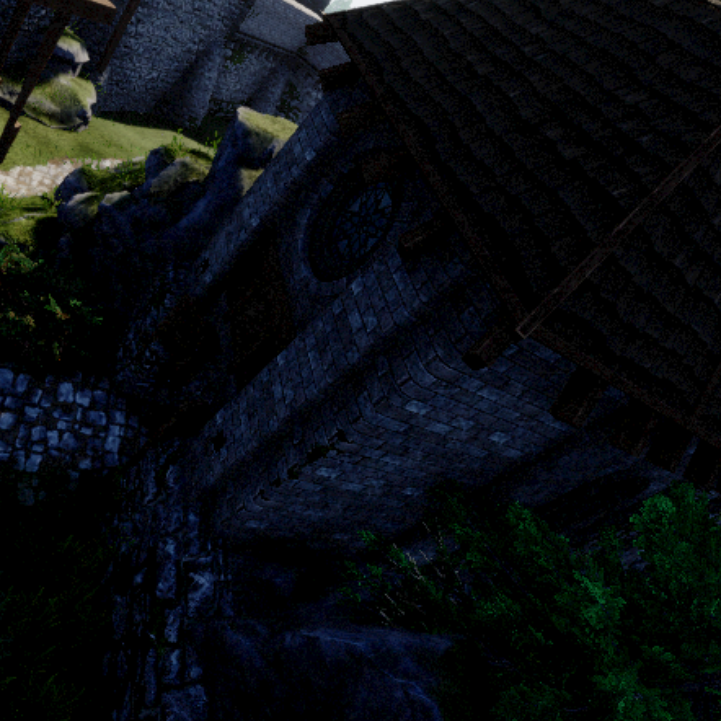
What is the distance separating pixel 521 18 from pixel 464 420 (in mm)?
5224

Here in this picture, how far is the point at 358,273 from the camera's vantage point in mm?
6642

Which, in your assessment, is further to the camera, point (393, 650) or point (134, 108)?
point (134, 108)

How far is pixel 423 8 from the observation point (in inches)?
298

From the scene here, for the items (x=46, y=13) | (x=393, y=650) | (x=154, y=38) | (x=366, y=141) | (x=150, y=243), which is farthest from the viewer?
(x=154, y=38)

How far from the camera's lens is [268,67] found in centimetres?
3438

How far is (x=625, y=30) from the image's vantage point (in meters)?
5.99

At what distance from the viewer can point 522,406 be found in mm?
6336

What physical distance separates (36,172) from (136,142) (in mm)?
7682

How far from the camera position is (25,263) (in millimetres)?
8680

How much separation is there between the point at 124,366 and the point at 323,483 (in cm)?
557

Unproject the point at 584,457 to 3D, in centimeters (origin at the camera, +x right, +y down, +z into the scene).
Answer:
(292, 124, 740)

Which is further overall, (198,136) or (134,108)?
(198,136)

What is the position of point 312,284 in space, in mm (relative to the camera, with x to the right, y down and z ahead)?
(-699, -1097, 7308)

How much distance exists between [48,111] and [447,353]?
21243 mm

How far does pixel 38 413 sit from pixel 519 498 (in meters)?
8.01

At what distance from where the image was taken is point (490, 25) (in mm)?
6833

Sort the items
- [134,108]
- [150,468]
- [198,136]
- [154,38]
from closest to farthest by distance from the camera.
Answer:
[150,468], [154,38], [134,108], [198,136]

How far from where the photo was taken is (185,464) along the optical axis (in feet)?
25.7

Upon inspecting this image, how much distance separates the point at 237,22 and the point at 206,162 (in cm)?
2052

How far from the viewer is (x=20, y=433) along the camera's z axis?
8368mm

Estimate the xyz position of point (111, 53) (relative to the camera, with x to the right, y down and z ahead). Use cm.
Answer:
(-1112, -1379, 2121)
